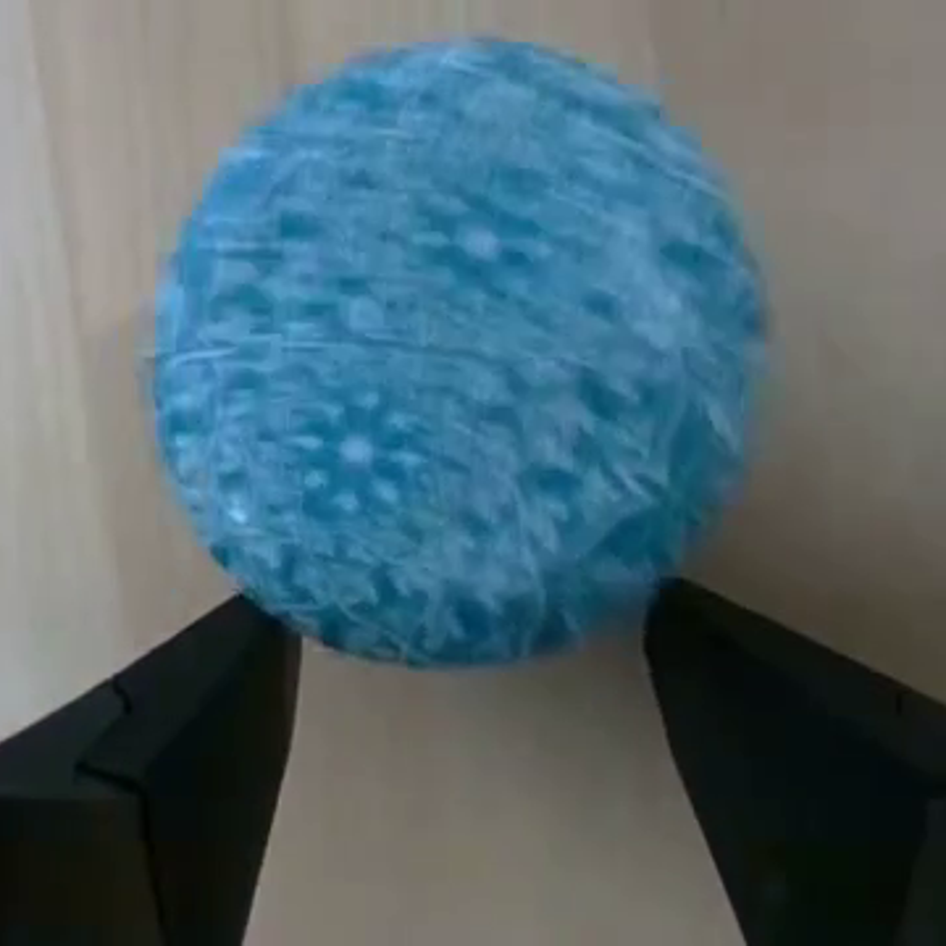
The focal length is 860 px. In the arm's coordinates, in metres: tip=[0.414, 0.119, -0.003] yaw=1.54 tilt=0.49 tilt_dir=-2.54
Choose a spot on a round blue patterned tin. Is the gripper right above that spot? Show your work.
Round blue patterned tin: pixel (461, 419)
Spot straight below the gripper: (488, 615)
Gap right in the picture ≈ 0.006 m, after correcting for the viewing angle (in raw pixels, the point is left of the landing spot)
Gap up in the picture ≈ 0.022 m
Picture right, in the arm's axes = (cos(yaw), sin(yaw)) = (cos(1.54), sin(1.54)) = (0.031, 1.000)
Picture up, in the arm's axes = (-sin(yaw), cos(yaw)) = (-1.000, 0.031)
Move = gap right × picture right + gap up × picture up = 0.006 × (0.031, 1.000) + 0.022 × (-1.000, 0.031) = (-0.022, 0.007) m
Target = tip + move = (0.414, 0.119) + (-0.022, 0.007) = (0.392, 0.126) m
Distance to move = √((-0.022)² + 0.007²) = 0.023 m
Lined up (within 0.02 m)? 0.023 ≥ 0.02, so no
